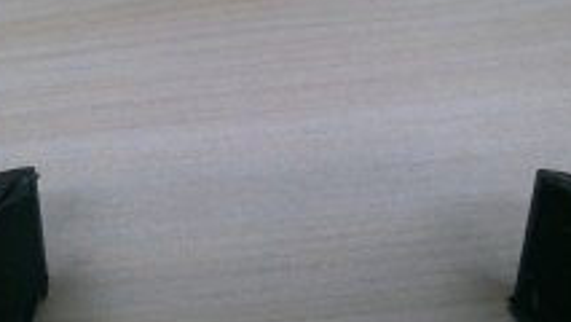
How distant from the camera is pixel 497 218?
0.11 metres

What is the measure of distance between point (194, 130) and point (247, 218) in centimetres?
2.2

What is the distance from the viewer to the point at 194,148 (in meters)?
0.12

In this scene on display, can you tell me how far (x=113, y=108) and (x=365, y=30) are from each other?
5.8cm

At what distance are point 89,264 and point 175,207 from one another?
1.9 cm

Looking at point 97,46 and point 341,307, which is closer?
point 341,307

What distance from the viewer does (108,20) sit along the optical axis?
0.425 feet

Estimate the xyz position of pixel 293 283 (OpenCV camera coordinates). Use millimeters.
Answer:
(1, 22, 104)

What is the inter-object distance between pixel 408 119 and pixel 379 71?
0.01 m

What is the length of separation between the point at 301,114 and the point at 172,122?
0.087ft

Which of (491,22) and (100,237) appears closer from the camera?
(100,237)

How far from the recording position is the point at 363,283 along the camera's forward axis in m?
0.10

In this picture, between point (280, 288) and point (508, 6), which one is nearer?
point (280, 288)

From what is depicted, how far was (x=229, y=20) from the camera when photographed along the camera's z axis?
0.13m

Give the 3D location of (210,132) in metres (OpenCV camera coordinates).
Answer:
(-0.015, -0.006, 0.118)

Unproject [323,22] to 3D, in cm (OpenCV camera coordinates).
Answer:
(0.8, -3.1, 13.3)

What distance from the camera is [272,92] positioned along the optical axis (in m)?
0.12

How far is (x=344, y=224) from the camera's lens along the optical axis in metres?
0.11

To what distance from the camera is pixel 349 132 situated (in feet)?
0.39

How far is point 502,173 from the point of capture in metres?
0.12
